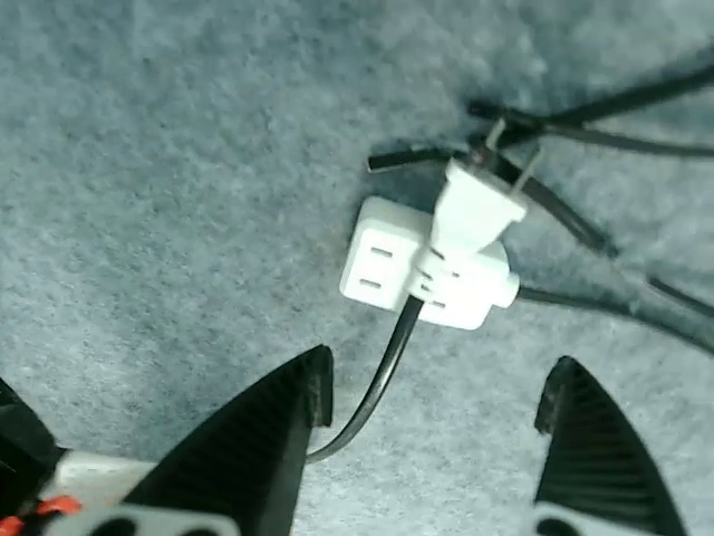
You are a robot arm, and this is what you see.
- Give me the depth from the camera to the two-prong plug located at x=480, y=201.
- ~0.137 meters.
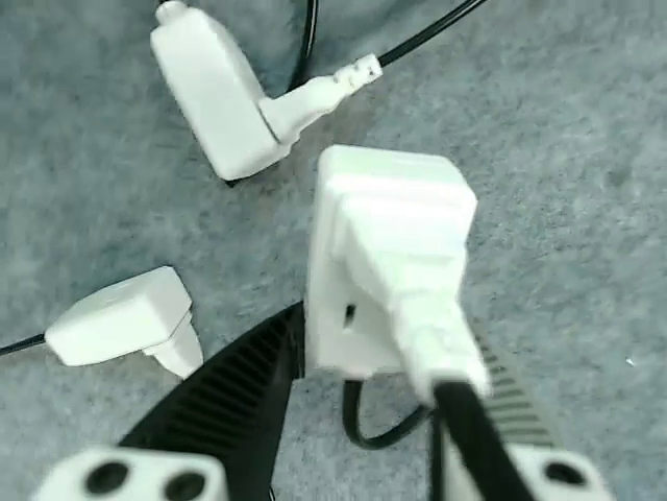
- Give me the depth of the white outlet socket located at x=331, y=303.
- ~0.108 meters.
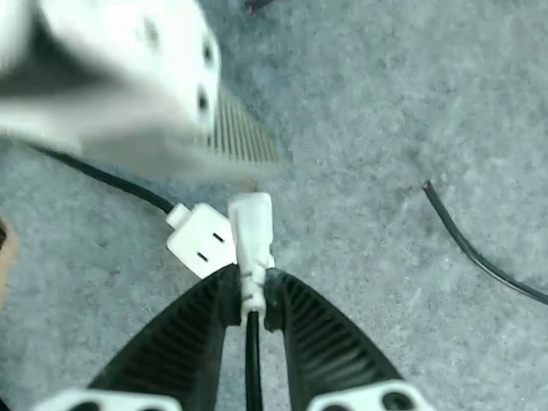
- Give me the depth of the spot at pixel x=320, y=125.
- ~0.207 meters.
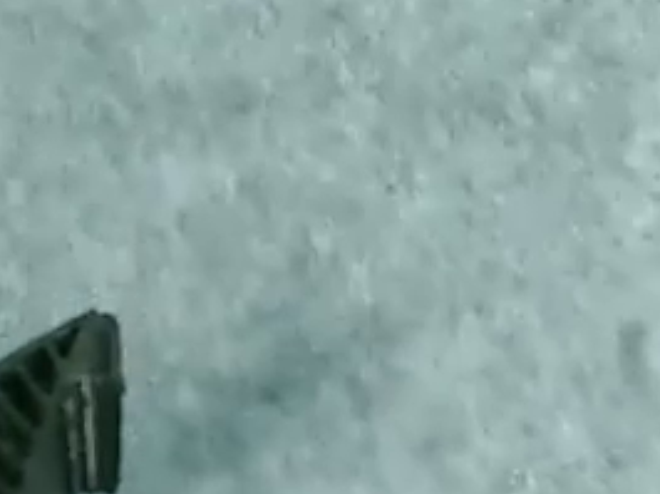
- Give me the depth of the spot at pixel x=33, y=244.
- ~0.174 meters.
